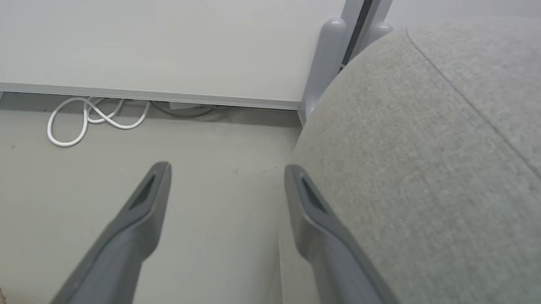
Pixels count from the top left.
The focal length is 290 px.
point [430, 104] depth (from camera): 6 in
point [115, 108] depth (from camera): 23 in
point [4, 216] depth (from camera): 15 in
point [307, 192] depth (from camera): 4 in
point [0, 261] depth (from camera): 13 in
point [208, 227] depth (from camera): 17 in
